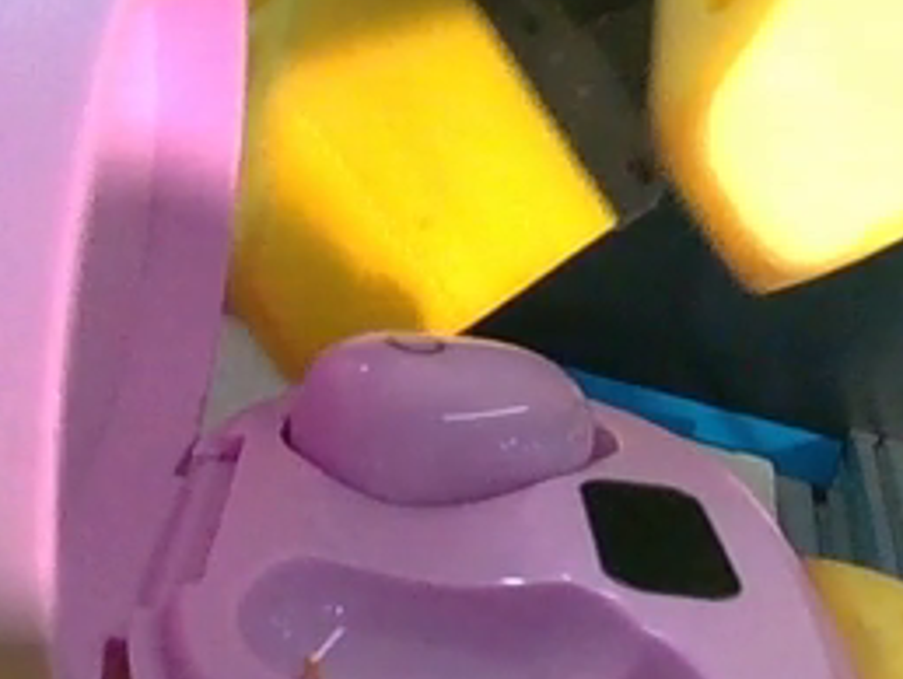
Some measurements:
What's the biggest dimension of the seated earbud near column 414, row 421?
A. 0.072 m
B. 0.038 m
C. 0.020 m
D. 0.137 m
C
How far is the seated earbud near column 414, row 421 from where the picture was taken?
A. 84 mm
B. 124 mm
A
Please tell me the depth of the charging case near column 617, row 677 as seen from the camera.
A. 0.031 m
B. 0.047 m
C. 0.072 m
C
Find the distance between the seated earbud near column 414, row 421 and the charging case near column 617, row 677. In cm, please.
2.0 cm
